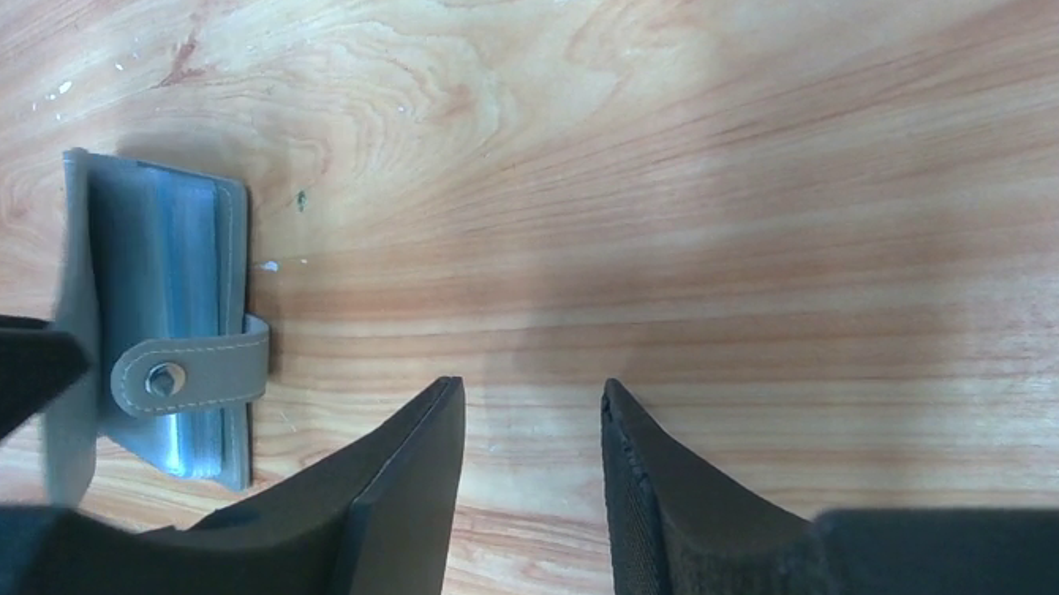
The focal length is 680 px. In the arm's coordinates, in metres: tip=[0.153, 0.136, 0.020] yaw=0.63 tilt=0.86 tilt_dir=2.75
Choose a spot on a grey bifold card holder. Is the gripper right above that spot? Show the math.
Grey bifold card holder: at (149, 310)
Going straight down, the gripper lands at: (556, 384)
Gap right in the picture ≈ -0.128 m
Gap up in the picture ≈ 0.009 m
Picture right, in the arm's axes = (cos(yaw), sin(yaw)) = (cos(0.63), sin(0.63)) = (0.808, 0.589)
Picture up, in the arm's axes = (-sin(yaw), cos(yaw)) = (-0.589, 0.808)
Move = gap right * picture right + gap up * picture up = -0.128 * (0.808, 0.589) + 0.009 * (-0.589, 0.808) = (-0.109, -0.068) m
Goal = tip + move = (0.153, 0.136) + (-0.109, -0.068) = (0.044, 0.068) m
Length of the move = sqrt((-0.109)^2 + (-0.068)^2) = 0.128 m
Lined up (within 0.02 m)? 0.128 >= 0.02, so no
